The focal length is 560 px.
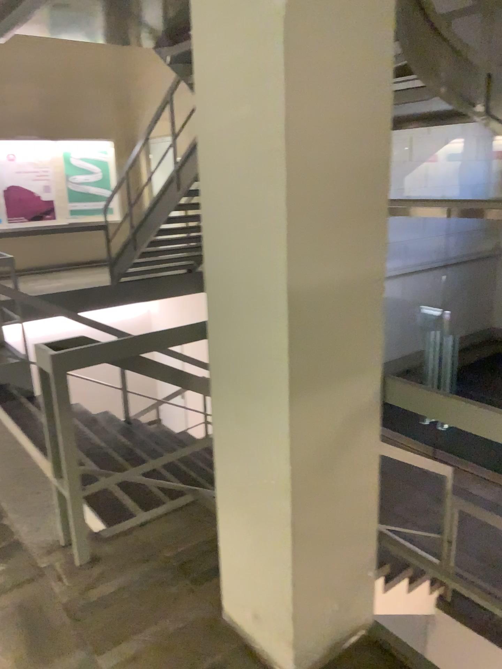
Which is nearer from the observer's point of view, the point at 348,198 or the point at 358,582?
the point at 348,198

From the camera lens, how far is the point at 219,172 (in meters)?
1.49

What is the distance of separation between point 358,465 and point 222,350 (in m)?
0.53

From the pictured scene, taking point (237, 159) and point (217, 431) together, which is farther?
point (217, 431)

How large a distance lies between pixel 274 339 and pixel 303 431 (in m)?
0.27

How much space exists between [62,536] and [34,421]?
1.83 m

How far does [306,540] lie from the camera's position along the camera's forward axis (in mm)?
1578

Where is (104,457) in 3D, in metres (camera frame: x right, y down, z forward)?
(-1.02, 0.91, 3.90)

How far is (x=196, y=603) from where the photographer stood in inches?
79.3

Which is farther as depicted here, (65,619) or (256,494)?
(65,619)

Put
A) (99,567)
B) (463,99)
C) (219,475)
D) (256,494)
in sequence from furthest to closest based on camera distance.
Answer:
(463,99) → (99,567) → (219,475) → (256,494)

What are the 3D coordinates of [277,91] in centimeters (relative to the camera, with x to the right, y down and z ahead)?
(6, -54, 127)

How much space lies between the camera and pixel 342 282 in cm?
149

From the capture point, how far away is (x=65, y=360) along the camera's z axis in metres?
2.09

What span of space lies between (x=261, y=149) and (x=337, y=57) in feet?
0.89

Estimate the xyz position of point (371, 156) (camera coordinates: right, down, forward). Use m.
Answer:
(0.31, -0.43, 1.41)

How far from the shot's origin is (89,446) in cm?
398

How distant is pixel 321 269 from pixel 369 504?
78 centimetres

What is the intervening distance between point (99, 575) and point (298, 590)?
96 cm

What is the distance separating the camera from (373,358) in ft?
5.20

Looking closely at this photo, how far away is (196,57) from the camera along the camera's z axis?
1.45 metres

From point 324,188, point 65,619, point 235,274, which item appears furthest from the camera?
point 65,619

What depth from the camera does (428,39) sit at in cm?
345
